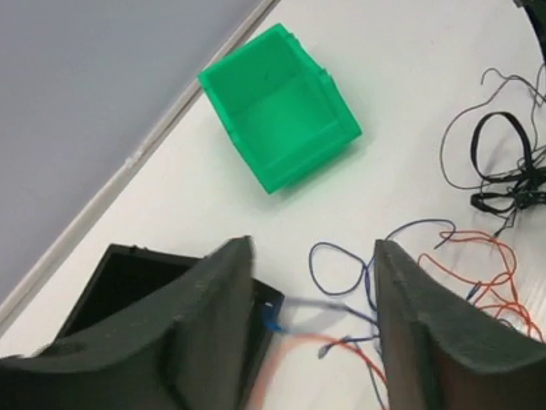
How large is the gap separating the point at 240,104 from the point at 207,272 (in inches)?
22.16

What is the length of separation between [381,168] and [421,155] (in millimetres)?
43

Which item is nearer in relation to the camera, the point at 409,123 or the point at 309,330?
the point at 309,330

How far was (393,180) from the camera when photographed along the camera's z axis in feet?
1.712

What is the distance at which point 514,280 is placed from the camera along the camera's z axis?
415mm

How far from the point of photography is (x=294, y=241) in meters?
0.534

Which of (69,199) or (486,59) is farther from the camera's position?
(69,199)

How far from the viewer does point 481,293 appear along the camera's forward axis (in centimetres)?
42.1

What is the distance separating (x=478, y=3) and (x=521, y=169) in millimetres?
259

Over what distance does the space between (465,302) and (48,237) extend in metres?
0.687

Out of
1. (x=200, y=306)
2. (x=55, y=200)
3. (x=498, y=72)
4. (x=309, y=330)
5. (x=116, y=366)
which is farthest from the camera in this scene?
(x=55, y=200)

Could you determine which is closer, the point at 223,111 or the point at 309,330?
the point at 309,330

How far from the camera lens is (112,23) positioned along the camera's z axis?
665 mm

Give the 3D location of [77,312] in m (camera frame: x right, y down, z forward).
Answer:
(-0.177, 0.098, 0.501)

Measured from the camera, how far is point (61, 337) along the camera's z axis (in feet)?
1.603

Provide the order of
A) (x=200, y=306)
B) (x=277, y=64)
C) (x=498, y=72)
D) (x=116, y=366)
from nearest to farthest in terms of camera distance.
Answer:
(x=116, y=366)
(x=200, y=306)
(x=498, y=72)
(x=277, y=64)

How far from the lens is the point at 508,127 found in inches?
19.50

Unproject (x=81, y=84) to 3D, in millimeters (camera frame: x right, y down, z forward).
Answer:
(-232, -148, 664)

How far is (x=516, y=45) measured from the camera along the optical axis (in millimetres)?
546

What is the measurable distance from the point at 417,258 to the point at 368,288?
5.2 centimetres

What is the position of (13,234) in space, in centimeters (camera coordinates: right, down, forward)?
(-31.0, 3.6, 66.7)

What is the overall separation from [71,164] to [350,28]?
1.317 feet

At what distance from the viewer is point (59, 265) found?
683mm
